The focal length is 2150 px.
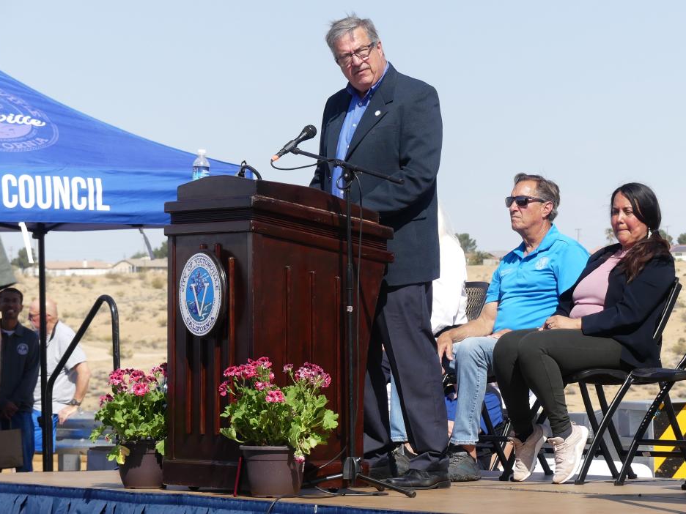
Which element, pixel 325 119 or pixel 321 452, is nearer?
pixel 321 452

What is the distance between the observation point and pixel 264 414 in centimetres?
765

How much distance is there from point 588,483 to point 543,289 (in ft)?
6.39

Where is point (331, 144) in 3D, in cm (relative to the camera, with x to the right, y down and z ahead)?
(-5, -50, 955)

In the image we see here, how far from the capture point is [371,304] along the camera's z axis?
8.64 metres

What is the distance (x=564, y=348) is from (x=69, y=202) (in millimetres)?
4354

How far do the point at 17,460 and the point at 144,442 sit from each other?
537 centimetres

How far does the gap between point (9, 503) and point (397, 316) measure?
2013 mm

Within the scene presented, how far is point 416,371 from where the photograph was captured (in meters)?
8.84

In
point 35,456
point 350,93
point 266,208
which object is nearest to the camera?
point 266,208

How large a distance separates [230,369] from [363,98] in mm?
2151

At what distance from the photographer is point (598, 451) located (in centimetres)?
1475

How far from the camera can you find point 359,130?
30.2 ft

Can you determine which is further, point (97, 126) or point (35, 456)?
point (35, 456)

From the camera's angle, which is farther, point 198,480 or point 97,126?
point 97,126

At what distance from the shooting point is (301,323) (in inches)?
321

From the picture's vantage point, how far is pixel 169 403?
8.37 metres

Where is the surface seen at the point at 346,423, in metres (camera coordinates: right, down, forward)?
(0.01, 0.66, 8.44)

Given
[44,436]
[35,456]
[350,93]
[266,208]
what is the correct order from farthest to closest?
[35,456]
[44,436]
[350,93]
[266,208]

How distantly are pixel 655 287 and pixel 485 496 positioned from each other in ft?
7.00

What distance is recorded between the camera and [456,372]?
11.8 meters

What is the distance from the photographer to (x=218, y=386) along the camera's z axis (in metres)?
7.98

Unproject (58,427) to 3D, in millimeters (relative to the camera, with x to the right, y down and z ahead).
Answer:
(-2566, 1542, 19342)
